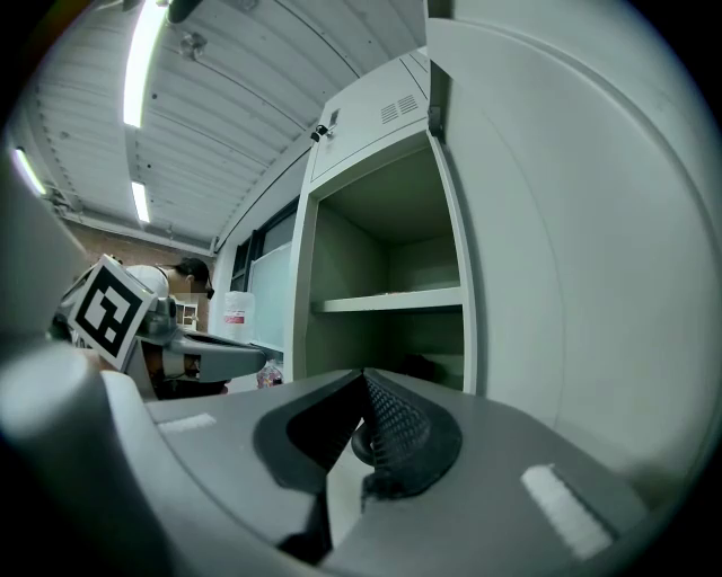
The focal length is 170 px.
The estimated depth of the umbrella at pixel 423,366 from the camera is 465 mm.
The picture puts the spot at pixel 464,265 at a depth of 128 mm.
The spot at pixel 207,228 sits 2821 mm from the camera.
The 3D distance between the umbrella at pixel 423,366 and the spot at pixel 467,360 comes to 407 mm.
